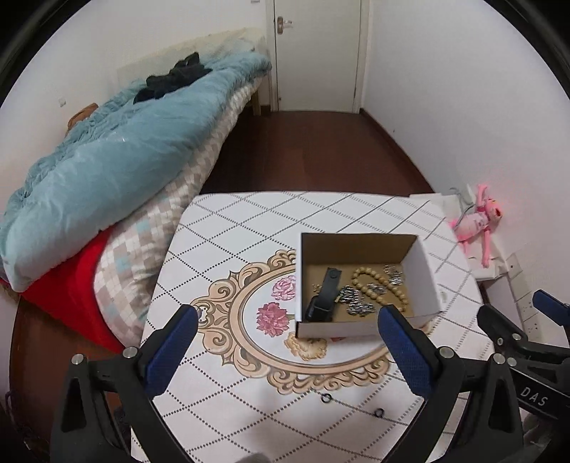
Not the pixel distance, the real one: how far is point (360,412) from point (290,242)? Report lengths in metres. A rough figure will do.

0.27 m.

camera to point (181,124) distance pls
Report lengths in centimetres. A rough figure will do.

43 cm.

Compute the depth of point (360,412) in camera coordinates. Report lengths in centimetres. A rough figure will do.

19 cm.

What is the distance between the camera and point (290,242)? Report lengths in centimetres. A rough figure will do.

36 cm.

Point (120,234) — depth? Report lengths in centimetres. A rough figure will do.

33 cm.

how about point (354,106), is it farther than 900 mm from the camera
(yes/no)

Yes.

